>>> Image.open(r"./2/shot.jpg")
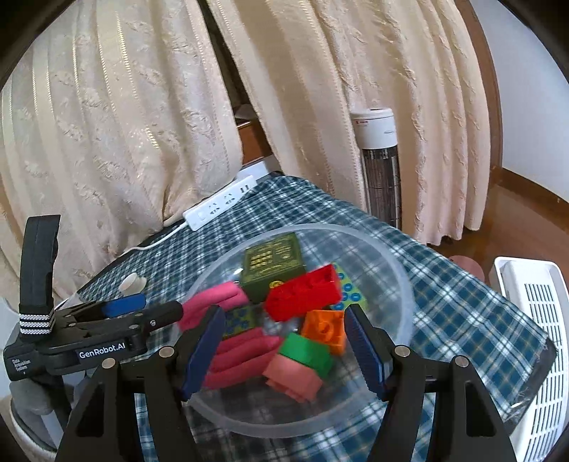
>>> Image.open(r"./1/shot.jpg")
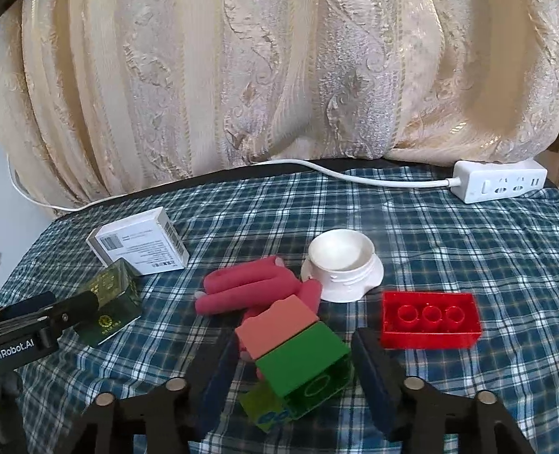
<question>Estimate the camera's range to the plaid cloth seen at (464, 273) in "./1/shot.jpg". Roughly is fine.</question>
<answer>17 cm</answer>
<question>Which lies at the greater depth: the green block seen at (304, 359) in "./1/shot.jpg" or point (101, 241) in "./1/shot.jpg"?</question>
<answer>point (101, 241) in "./1/shot.jpg"</answer>
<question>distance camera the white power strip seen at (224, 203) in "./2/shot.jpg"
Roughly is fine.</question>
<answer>47 cm</answer>
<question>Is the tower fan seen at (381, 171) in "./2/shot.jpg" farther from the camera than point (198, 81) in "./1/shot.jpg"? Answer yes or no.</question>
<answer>yes</answer>
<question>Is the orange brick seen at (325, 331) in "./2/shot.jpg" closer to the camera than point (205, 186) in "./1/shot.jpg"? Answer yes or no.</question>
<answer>yes</answer>
